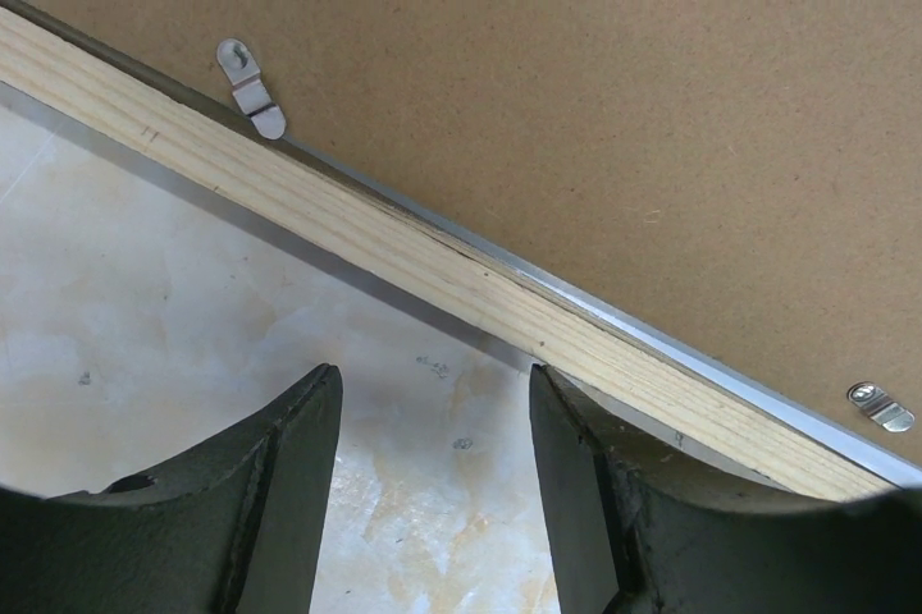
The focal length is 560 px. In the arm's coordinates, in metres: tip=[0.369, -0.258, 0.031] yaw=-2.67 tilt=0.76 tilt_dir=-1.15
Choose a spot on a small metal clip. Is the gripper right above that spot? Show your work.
Small metal clip: at (238, 64)
Where the gripper would land: (432, 368)
Error right in the picture: about -0.049 m
Error up in the picture: about 0.080 m
Picture right, in the arm's axes = (cos(yaw), sin(yaw)) = (cos(-2.67), sin(-2.67)) = (-0.891, -0.454)
Picture up, in the arm's axes = (-sin(yaw), cos(yaw)) = (0.454, -0.891)
Move = error right * picture right + error up * picture up = -0.049 * (-0.891, -0.454) + 0.080 * (0.454, -0.891) = (0.080, -0.049) m
Goal = tip + move = (0.369, -0.258) + (0.080, -0.049) = (0.449, -0.307) m
Distance to move = sqrt(0.080^2 + (-0.049)^2) = 0.094 m
Lined up (within 0.02 m)? 0.094 >= 0.02, so no
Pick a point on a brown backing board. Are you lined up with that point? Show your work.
Brown backing board: at (706, 154)
Where the gripper would land: (432, 368)
Error right in the picture: about 0.072 m
Error up in the picture: about 0.061 m
Picture right, in the arm's axes = (cos(yaw), sin(yaw)) = (cos(-2.67), sin(-2.67)) = (-0.891, -0.454)
Picture up, in the arm's axes = (-sin(yaw), cos(yaw)) = (0.454, -0.891)
Move = error right * picture right + error up * picture up = 0.072 * (-0.891, -0.454) + 0.061 * (0.454, -0.891) = (-0.036, -0.087) m
Goal = tip + move = (0.369, -0.258) + (-0.036, -0.087) = (0.333, -0.345) m
Distance to move = sqrt((-0.036)^2 + (-0.087)^2) = 0.094 m
Lined up (within 0.02 m)? 0.094 >= 0.02, so no
